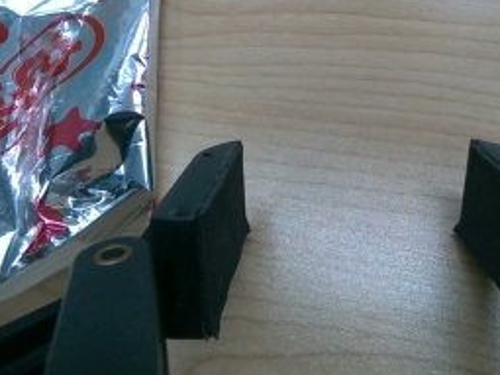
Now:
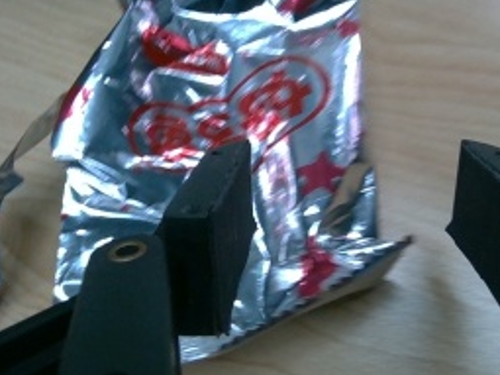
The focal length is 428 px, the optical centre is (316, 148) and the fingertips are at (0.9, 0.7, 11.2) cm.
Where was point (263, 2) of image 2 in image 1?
out of view
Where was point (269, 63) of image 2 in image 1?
[50, 26]
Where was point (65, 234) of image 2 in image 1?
out of view
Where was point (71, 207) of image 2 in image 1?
out of view
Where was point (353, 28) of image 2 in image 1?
out of view
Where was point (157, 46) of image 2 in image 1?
out of view
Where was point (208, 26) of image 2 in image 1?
out of view
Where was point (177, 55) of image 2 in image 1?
out of view
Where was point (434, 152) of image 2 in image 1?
[227, 98]
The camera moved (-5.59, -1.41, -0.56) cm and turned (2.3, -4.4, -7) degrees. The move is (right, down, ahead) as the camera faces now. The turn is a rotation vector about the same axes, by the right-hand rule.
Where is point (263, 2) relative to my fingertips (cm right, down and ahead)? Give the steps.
Match in image 1: out of view, so can't triangulate
Estimated depth ≈ 17.3 cm
Right of the camera = (x − centre x) × depth / focal length = (263 − 316) × 17.3 / 428 = -2.1 cm
Down from the camera = (y − centre y) × depth / focal length = (2 − 148) × 17.3 / 428 = -5.9 cm
From the fingertips = (right, down, depth) − fingertips = (-2.1, -5.9, 17.3) − (0.9, 0.7, 11.2) = (-3.0, -6.6, 6.1) cm
Between the fingers? no
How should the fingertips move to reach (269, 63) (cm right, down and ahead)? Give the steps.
Match in image 1: (50, 26)
Lens distortion: small
Corrected for the turn = (50, 26) rotated by (-2.3, 4.4, 7) degrees = (111, 21)
Parallax in x = 111 − 269 = -158 px
Pixels from centre = 111 − 316 = -205 px
Depth = (focal length × move right − pixels from centre × move ahead) / parallax = (428 × (-5.59) − (-205) × (-0.56)) / (-158) = (-2392.52 − 114.8) / (-158) = -2507.32 / (-158) = 15.9 cm
Right of the camera = (x − centre x) × depth / focal length = (269 − 316) × 15.9 / 428 = -1.7 cm
Down from the camera = (y − centre y) × depth / focal length = (63 − 148) × 15.9 / 428 = -3.2 cm
From the fingertips = (right, down, depth) − fingertips = (-1.7, -3.2, 15.9) − (0.9, 0.7, 11.2) = (-2.6, -3.9, 4.7) cm
Between the fingers? no
